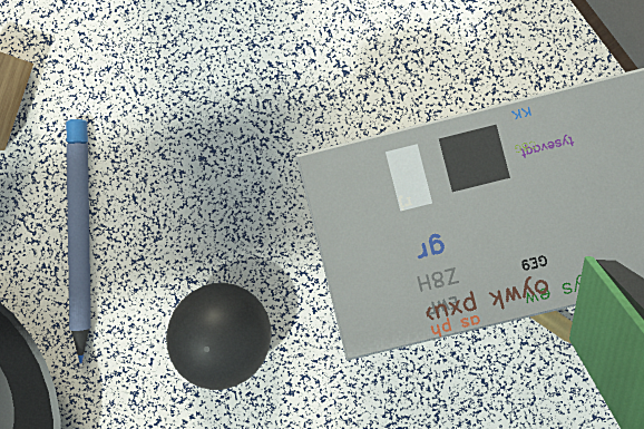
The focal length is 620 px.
Estimate how far the ball at (218,335) sits to the left or right of the gripper tips.
(A) 33 mm to the right (B) 33 mm to the left
Answer: B
I need to center on the pen at (78,233). Shift left or right?
(A) left (B) right
Answer: A
Test item: indicate whether the box at (504,207) is located left or right of the gripper.
(A) right (B) left
Answer: A
